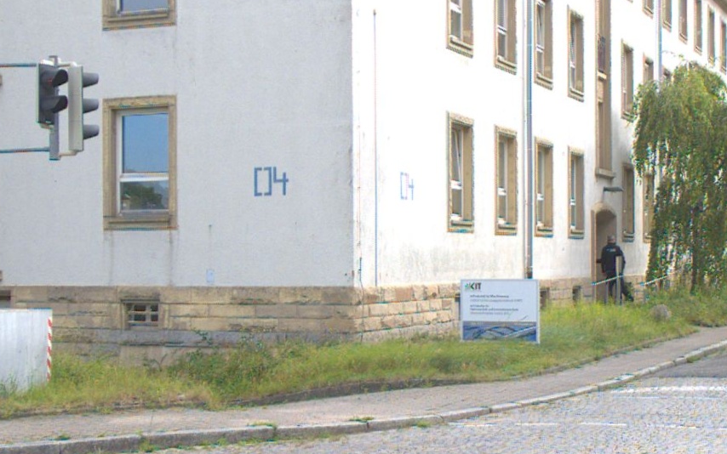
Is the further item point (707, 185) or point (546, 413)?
point (707, 185)

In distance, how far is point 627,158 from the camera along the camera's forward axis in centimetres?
4129

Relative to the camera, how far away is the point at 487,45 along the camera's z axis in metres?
29.4

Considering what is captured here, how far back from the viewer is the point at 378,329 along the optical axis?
2373 cm

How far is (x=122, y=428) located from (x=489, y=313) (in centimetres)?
969

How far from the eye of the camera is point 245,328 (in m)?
23.7

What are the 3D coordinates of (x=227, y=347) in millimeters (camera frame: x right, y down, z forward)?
(-2353, 1998, 23917)

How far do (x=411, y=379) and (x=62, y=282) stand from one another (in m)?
9.01

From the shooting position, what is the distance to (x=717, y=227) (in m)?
39.8

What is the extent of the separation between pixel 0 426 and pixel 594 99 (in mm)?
26506

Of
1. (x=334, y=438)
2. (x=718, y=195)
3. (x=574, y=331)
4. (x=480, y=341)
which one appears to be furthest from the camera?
(x=718, y=195)

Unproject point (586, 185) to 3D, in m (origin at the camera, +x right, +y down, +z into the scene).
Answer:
(5.95, -1.06, 36.62)

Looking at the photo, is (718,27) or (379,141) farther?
(718,27)

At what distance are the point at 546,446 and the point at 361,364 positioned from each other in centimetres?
825

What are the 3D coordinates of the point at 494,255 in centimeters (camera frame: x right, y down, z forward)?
(283, 59, 2966)

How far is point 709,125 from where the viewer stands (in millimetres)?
39264

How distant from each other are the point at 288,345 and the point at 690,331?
1226 cm

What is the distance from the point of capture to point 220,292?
24008mm

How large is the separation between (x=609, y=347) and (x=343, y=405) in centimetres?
842

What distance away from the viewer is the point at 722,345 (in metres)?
26.6

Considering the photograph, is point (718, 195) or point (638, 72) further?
point (638, 72)

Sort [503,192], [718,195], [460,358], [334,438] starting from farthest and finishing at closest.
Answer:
[718,195] > [503,192] > [460,358] > [334,438]

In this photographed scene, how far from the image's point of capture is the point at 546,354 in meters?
21.0
